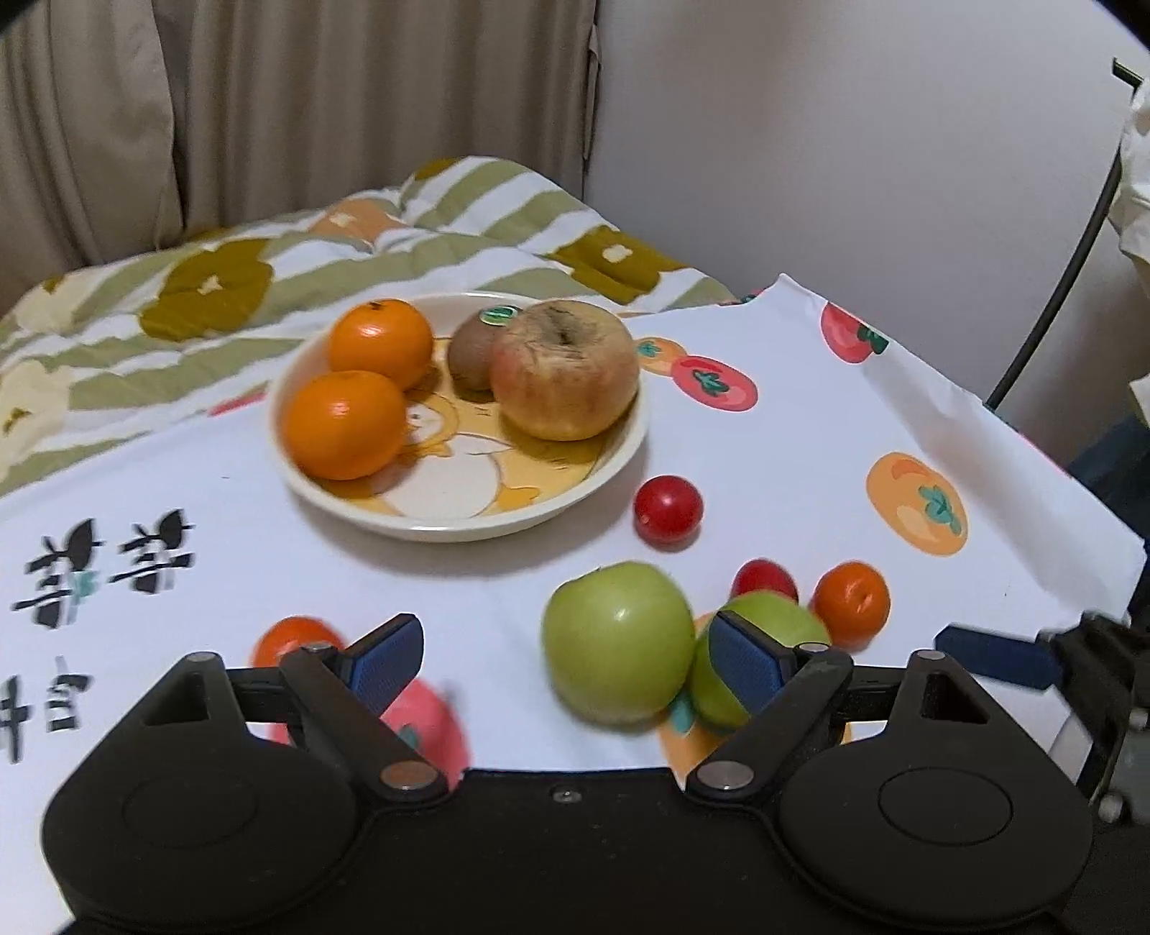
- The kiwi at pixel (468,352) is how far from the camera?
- 27.8 cm.
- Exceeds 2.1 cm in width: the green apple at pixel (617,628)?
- Yes.
